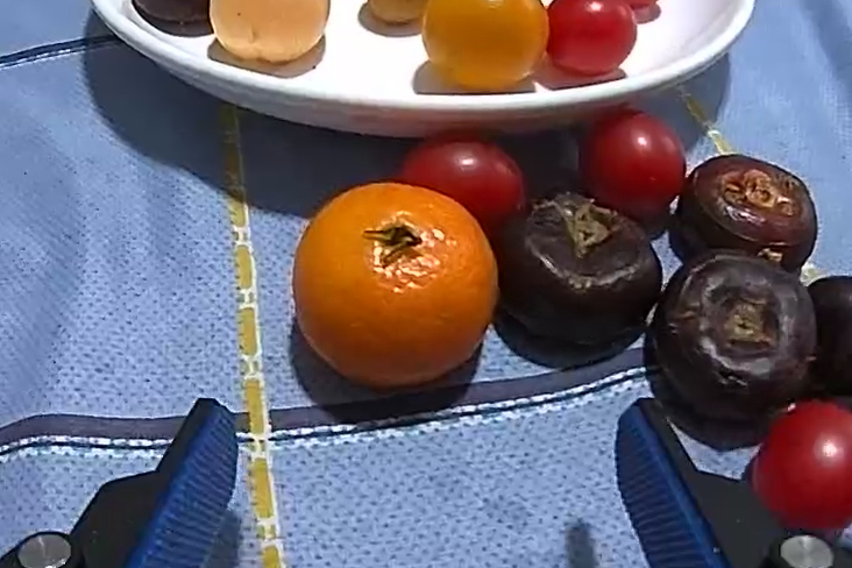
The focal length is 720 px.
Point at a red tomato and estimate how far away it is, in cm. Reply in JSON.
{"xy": [818, 456], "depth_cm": 12.6}
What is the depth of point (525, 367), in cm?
16.6
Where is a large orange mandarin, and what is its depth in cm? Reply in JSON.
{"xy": [391, 268], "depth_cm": 14.0}
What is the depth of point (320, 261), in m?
0.146
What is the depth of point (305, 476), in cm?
14.6
